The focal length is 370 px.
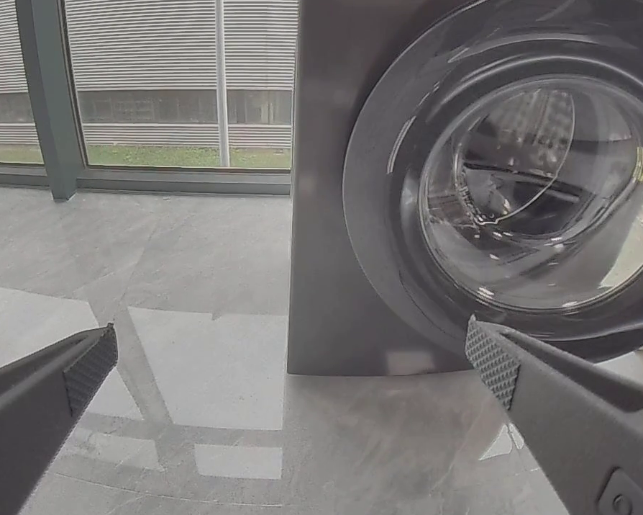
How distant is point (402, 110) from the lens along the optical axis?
0.38 metres

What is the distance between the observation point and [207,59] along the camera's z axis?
3.287 feet

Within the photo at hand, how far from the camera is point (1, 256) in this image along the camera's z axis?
87.2 cm

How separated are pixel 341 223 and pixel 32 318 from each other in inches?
30.09

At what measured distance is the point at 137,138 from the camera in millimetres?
1156

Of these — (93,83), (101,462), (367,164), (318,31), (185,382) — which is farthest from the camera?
(93,83)

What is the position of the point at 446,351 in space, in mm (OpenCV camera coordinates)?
(229, 181, 704)

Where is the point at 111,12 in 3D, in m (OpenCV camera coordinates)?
(-0.652, -0.718, 0.866)

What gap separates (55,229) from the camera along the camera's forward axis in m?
1.00

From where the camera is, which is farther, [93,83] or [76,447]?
[93,83]

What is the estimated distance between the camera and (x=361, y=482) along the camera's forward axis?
1.974ft

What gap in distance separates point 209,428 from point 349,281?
36.5 centimetres

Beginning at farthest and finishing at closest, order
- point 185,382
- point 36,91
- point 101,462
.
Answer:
point 36,91 > point 185,382 > point 101,462

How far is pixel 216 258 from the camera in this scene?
0.99m

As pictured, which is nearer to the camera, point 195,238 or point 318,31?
point 318,31

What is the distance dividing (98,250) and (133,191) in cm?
33.1

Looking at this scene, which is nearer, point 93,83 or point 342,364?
point 342,364

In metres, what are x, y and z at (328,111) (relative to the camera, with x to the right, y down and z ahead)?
(0.009, -0.162, 0.400)

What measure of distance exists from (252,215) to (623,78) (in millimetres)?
1000

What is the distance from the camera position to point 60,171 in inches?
41.39

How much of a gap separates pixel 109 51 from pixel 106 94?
0.501 feet

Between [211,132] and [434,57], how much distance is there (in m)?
0.98

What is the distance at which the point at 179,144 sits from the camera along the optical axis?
1183 mm
